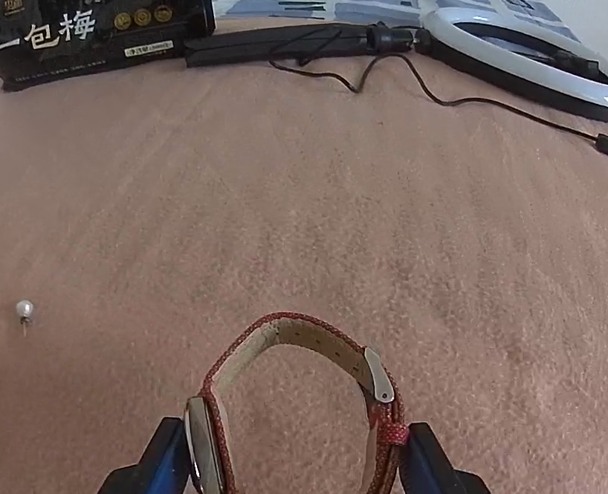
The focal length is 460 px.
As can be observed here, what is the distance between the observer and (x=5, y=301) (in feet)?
0.643

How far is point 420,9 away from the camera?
0.602 metres

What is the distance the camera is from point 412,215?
0.240 metres

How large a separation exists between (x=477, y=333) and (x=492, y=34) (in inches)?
18.23

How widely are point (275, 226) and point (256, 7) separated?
473 mm

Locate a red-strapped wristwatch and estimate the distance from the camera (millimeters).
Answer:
[383, 408], 108 millimeters

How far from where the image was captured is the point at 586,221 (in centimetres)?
24.4

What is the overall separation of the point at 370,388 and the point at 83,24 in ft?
1.383

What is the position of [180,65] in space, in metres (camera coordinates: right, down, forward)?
(-0.112, -0.171, 0.390)

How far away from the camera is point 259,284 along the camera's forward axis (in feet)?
0.669

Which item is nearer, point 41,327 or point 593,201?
point 41,327

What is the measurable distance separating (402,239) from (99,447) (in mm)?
167

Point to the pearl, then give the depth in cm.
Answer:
(24, 308), 18.7 cm

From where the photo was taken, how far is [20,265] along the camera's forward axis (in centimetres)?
21.3

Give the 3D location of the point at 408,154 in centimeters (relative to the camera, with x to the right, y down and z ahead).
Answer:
(6.6, -6.0, 28.2)

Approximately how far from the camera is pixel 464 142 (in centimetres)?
29.7

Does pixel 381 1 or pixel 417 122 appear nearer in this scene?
pixel 417 122

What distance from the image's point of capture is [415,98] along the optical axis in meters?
0.342

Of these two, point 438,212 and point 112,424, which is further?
point 438,212
